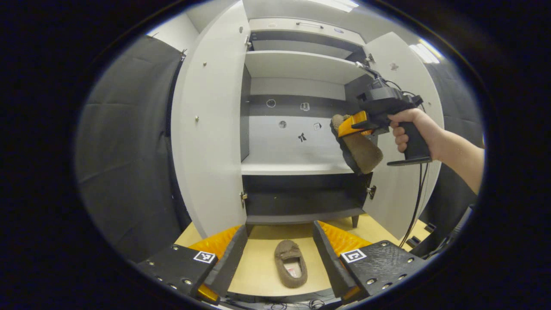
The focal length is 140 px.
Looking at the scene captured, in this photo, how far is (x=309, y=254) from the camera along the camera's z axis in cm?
35.8

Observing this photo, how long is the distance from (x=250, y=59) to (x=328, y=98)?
376 mm

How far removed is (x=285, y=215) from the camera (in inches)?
18.05

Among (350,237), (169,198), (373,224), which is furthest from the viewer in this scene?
(169,198)

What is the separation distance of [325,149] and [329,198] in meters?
0.252

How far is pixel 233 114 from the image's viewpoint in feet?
0.978

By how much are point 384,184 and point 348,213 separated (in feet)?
0.624

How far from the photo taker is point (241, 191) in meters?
0.373

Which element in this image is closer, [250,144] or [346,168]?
[346,168]

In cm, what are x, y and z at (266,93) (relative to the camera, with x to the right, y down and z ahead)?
(-3.9, -30.3, 52.5)

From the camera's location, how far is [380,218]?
320mm

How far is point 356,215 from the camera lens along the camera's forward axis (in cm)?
41.9

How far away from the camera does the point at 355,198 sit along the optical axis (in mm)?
500

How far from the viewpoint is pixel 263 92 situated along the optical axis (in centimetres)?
52.3

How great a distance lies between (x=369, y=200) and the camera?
1.315 feet

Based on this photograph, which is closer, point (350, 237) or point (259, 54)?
point (350, 237)

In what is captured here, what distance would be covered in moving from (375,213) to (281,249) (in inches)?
14.20

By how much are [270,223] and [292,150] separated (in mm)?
351

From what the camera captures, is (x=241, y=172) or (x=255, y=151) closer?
(x=241, y=172)

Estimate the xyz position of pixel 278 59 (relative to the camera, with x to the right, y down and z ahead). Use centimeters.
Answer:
(0.8, -38.8, 36.9)

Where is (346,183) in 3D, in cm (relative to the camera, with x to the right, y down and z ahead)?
(34.0, 15.0, 58.6)

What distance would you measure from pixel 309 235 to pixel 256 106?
2.119 ft

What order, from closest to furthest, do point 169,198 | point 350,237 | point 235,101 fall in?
point 350,237
point 235,101
point 169,198
